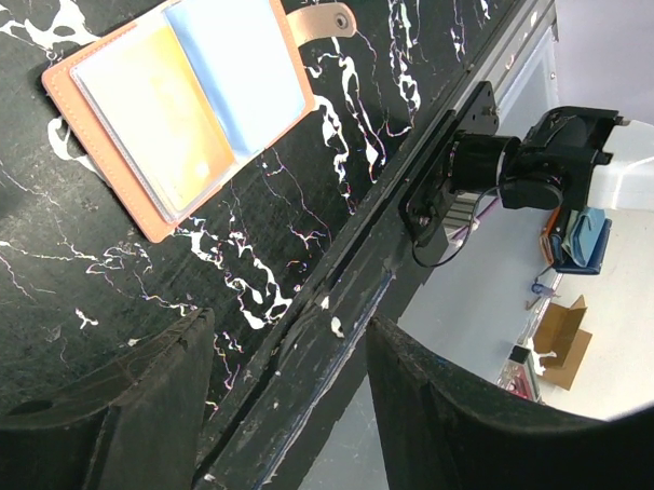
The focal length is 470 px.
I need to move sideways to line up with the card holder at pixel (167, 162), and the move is 6.9 cm left.
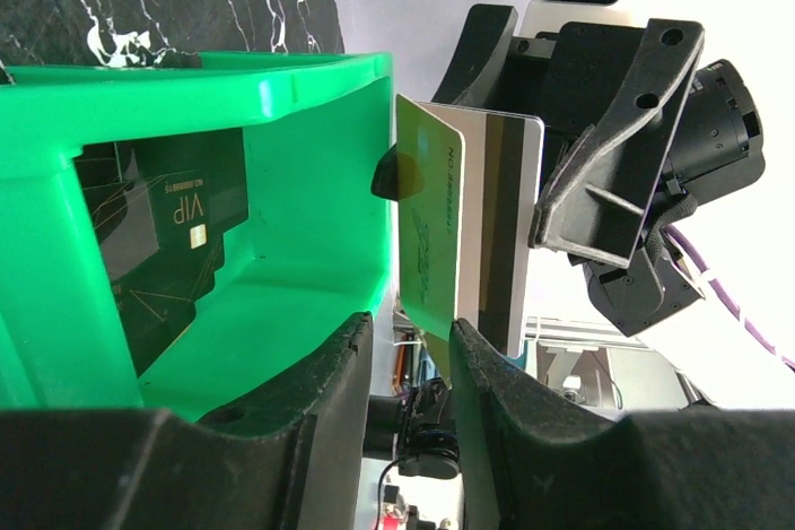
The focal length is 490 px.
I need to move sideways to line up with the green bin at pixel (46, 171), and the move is 6.6 cm left.
